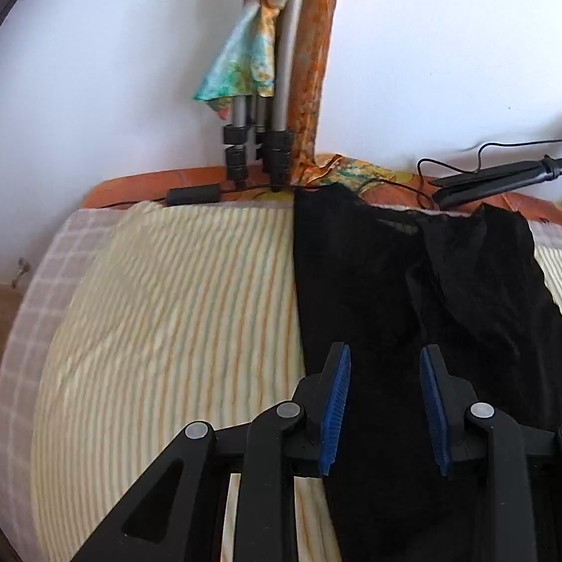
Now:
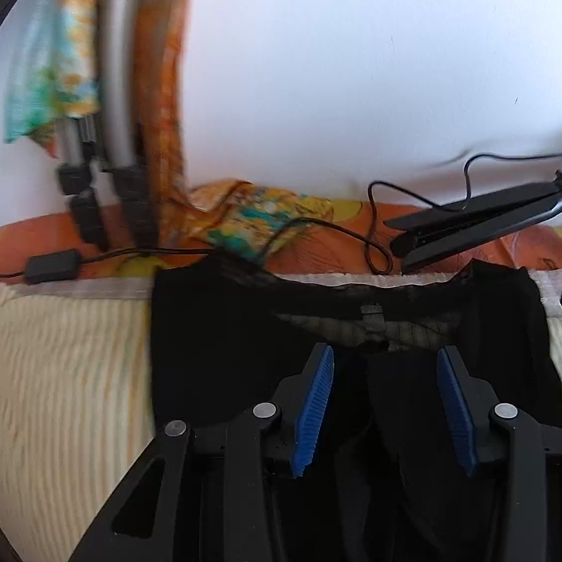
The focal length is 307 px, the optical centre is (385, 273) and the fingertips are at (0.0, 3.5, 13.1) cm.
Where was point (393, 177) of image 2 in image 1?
[434, 156]
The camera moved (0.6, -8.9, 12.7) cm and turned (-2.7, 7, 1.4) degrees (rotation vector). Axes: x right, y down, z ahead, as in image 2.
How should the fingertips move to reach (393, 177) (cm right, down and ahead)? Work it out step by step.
In image 1: (434, 156)
Lens distortion: too large to triangulate
Estimated depth ≈ 23.4 cm
Right of the camera ≈ 0.7 cm
Down from the camera ≈ -7.6 cm
From the fingertips = (right, down, depth) - fingertips = (0.7, -7.6, 23.4) - (0.0, 3.5, 13.1) = (0.7, -11.1, 10.3) cm
Between the fingers? no
